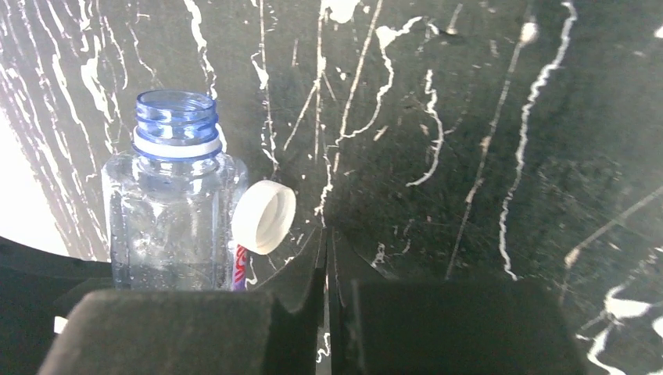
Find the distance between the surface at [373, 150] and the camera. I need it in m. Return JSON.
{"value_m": 0.125}
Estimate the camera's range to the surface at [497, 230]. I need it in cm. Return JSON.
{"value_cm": 11.0}
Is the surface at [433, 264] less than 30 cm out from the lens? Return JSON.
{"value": true}
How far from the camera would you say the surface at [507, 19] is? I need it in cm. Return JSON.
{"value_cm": 8.6}
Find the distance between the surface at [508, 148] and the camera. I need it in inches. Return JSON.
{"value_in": 3.9}
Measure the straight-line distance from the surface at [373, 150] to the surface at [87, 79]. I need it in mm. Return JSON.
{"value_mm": 222}
